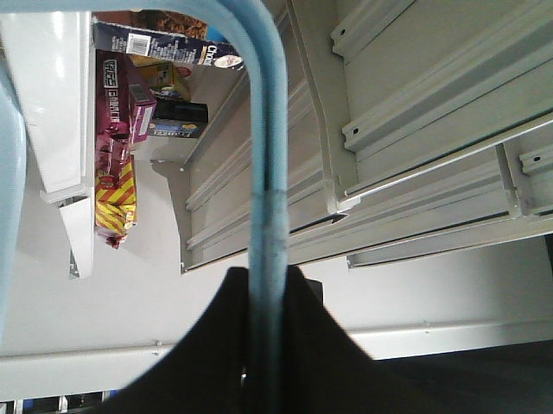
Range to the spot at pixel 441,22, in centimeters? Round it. 35
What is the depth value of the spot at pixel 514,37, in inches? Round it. 11
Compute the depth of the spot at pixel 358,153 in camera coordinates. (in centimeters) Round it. 48
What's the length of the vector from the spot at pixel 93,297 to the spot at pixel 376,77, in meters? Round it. 1.16
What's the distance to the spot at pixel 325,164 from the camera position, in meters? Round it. 0.48
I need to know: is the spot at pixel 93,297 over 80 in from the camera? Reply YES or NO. NO
